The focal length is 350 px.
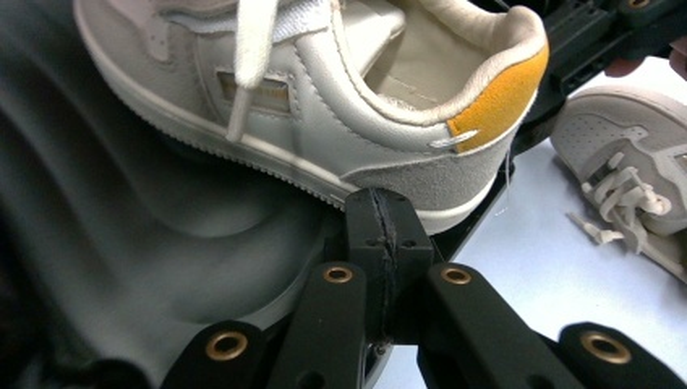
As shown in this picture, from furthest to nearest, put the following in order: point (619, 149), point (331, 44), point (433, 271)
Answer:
point (619, 149)
point (331, 44)
point (433, 271)

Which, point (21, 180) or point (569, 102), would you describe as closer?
point (21, 180)

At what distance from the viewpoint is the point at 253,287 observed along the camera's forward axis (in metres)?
0.14

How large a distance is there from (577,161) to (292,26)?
0.25 meters

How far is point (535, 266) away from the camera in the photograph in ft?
0.78

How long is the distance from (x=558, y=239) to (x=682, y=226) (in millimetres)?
66

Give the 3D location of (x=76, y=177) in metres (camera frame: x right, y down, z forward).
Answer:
(-0.098, -0.006, 0.129)

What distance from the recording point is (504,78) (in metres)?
0.10

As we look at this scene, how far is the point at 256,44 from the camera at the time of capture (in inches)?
3.72

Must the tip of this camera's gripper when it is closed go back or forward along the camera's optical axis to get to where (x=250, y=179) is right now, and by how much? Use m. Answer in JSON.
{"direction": "forward", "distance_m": 0.035}

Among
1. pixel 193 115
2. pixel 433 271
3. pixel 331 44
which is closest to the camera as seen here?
pixel 433 271

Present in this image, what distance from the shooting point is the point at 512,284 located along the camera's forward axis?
0.756 ft

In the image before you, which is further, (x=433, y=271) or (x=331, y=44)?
(x=331, y=44)

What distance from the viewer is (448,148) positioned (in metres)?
0.11

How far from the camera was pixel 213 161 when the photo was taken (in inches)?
5.79

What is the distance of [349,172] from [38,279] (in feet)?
0.35

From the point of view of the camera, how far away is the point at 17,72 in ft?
0.44

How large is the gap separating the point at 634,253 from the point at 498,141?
0.665 ft

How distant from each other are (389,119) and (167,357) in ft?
0.35

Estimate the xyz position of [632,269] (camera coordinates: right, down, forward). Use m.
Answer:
(0.190, 0.049, 0.229)

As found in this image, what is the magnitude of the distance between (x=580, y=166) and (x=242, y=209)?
0.24 meters

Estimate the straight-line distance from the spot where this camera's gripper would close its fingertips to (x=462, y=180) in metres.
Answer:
0.03

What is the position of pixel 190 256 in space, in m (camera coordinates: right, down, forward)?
(-0.058, 0.023, 0.132)

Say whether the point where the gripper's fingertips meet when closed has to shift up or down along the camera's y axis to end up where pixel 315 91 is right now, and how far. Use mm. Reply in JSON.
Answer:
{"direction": "up", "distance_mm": 37}

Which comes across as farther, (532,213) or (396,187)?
(532,213)

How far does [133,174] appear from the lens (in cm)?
13.7

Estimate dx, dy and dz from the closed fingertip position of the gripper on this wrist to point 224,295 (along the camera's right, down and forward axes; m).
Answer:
(-0.054, 0.030, 0.017)
